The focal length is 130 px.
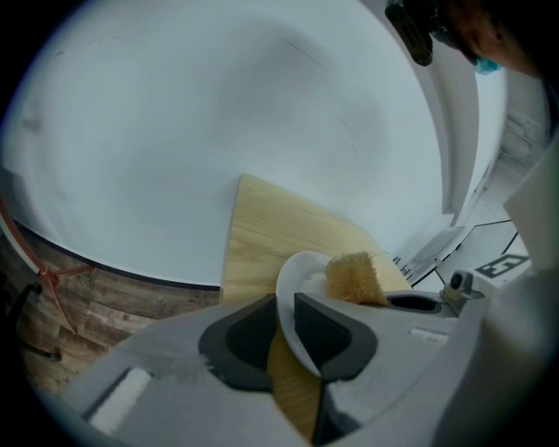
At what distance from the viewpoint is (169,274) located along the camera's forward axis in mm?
475

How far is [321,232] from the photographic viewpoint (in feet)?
0.879

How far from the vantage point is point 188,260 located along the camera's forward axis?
1.446 ft

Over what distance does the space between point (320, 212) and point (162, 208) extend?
0.438 metres

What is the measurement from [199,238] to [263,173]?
11.44 inches

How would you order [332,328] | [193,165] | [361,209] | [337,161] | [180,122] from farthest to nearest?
1. [361,209]
2. [337,161]
3. [193,165]
4. [180,122]
5. [332,328]

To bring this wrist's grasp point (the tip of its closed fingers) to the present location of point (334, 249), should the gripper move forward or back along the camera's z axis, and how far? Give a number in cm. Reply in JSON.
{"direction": "forward", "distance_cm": 13.6}

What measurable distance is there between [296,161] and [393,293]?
31.4 centimetres

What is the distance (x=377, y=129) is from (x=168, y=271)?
3.015 ft

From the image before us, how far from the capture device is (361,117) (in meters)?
0.242

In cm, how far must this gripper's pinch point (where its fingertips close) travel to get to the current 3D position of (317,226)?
18.9

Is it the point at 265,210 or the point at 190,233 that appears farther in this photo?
the point at 190,233

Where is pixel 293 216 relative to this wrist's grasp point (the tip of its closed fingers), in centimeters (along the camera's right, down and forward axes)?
(1.5, -7.2, 14.5)

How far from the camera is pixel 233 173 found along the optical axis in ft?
0.946

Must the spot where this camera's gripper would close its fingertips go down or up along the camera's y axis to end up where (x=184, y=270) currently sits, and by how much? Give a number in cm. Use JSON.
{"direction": "down", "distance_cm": 13.7}

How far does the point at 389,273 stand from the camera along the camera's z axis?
0.298 metres

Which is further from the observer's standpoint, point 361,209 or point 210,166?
point 361,209

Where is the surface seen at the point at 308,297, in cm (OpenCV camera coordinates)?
(2.2, 5.7, 9.6)

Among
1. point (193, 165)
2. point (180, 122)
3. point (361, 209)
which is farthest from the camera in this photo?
point (361, 209)

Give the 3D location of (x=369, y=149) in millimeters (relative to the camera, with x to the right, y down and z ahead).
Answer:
(250, -217, 304)

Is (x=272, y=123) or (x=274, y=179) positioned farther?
(x=274, y=179)

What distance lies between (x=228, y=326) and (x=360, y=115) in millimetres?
433

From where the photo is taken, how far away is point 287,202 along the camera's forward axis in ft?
0.948

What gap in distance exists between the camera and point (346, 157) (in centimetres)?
31.2

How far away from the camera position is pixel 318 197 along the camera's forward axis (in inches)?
15.08

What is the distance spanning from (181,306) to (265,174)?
83.2 cm

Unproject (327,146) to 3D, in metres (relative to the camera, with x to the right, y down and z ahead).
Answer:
(0.115, -0.196, 0.286)
